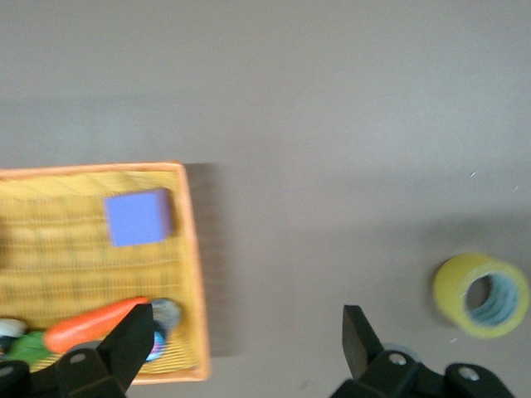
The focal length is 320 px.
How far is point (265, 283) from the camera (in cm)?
47.1
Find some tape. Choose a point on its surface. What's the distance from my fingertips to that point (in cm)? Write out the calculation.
Where the fingertips would meet: at (247, 324), depth: about 16.4 cm
Tape: at (489, 321), depth: about 44.9 cm
Forward = object depth - fingertip depth = 44.9 - 16.4 = 28.5 cm
Right of the fingertips: about 32.3 cm
Down from the fingertips: about 10.5 cm
Total distance = sqrt(forward^2 + right^2 + down^2) = sqrt(28.5^2 + 32.3^2 + 10.5^2) = 44.3 cm
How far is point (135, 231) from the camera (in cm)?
38.4
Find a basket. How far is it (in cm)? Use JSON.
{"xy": [63, 269], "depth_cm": 45.1}
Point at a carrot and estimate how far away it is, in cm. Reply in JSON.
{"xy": [85, 327], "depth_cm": 43.0}
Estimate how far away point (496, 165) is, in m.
0.468
